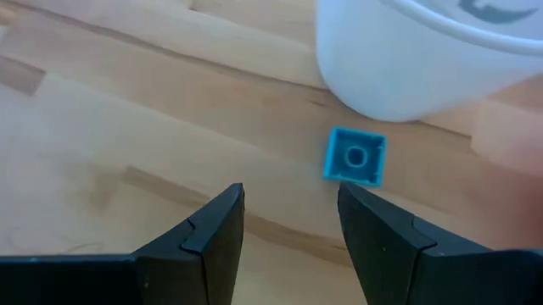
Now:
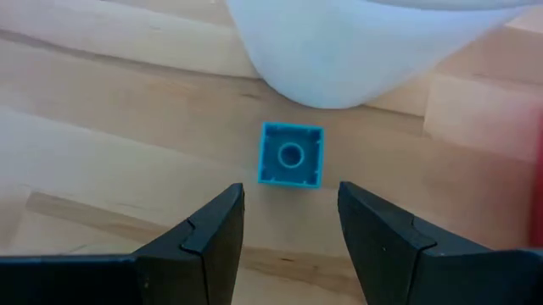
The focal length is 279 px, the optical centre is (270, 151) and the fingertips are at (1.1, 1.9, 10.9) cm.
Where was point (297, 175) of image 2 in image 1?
[360, 174]
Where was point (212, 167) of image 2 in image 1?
[282, 161]
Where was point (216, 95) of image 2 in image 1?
[288, 100]
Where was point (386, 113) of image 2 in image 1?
[438, 130]
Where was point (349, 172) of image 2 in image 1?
[403, 176]
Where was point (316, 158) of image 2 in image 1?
[377, 161]
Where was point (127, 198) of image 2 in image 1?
[205, 180]
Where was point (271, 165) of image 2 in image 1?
[338, 163]
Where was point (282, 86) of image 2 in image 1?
[346, 98]
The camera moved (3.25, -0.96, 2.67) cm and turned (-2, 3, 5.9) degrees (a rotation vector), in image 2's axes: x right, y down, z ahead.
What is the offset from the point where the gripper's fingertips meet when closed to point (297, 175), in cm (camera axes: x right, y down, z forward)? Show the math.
Match in image 1: (360, 174)
Lens distortion: small
With the camera's turn undone = (360, 174) rotated by (2, -3, -5.9) degrees = (345, 155)
Disparity in x = 345 - 297 = 48 px
Pixels from centre = 345 - 270 = 75 px
Depth = (focal length * move right - pixels from centre * move ahead) / disparity = (279 * 3.25 - 75 * 2.67) / 48 = (906.75 - 200.25) / 48 = 706.5 / 48 = 14.7 cm
Right of the camera = (x - centre x) * depth / focal length = (297 - 270) * 14.7 / 279 = 1.4 cm
Down from the camera = (y - centre y) * depth / focal length = (175 - 151) * 14.7 / 279 = 1.3 cm
From the fingertips = (right, down, depth) - fingertips = (1.4, 1.3, 14.7) - (1.1, 1.9, 10.9) = (0.3, -0.6, 3.8) cm
Would closing now pinch that exact spot? no
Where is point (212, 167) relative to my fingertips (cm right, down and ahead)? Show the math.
Match in image 1: (282, 161)
Lens distortion: small
With the camera's turn undone = (282, 161) rotated by (2, -3, -5.9) degrees = (268, 151)
Disparity in x = 268 - 212 = 56 px
Pixels from centre = 268 - 270 = -2 px
Depth = (focal length * move right - pixels from centre * move ahead) / disparity = (279 * 3.25 - (-2) * 2.67) / 56 = (906.75 - (-5.34)) / 56 = 912.09 / 56 = 16.3 cm
Right of the camera = (x - centre x) * depth / focal length = (212 - 270) * 16.3 / 279 = -3.4 cm
Down from the camera = (y - centre y) * depth / focal length = (167 - 151) * 16.3 / 279 = 0.9 cm
From the fingertips = (right, down, depth) - fingertips = (-3.4, 0.9, 16.3) - (1.1, 1.9, 10.9) = (-4.5, -1.0, 5.4) cm
Would closing now pinch that exact spot? no
